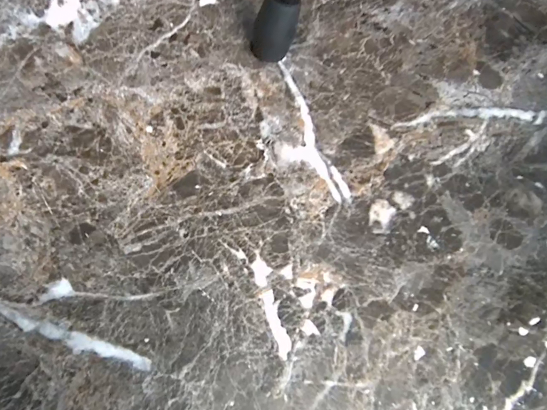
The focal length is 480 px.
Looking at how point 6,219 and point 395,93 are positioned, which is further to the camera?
point 395,93

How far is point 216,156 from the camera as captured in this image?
0.677 ft

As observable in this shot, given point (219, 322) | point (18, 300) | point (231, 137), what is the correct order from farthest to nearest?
point (231, 137)
point (219, 322)
point (18, 300)

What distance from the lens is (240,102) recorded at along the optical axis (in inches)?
8.68

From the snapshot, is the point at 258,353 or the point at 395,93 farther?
the point at 395,93

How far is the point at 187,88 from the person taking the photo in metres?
0.212

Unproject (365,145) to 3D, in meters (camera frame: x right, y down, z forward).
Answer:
(0.040, -0.025, 0.241)

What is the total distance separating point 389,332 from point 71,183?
0.144 meters

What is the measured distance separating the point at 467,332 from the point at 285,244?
0.093 metres

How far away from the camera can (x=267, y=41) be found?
8.82 inches

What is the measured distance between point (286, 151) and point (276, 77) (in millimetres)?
35

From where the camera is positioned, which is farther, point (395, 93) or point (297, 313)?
point (395, 93)

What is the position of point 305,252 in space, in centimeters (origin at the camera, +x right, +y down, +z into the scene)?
(1.2, 2.0, 20.8)

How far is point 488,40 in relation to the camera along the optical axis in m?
0.303

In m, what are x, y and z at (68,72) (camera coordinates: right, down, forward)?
(-0.084, -0.050, 0.191)

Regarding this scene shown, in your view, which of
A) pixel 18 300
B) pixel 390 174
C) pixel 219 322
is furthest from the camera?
pixel 390 174

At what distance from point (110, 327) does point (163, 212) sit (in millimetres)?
48

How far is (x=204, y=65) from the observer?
220mm

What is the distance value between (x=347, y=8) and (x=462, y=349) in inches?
6.54

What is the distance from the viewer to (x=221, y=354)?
0.582 feet

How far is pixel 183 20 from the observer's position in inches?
8.78

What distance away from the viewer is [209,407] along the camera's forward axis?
0.168m

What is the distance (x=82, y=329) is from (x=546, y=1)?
0.327 m
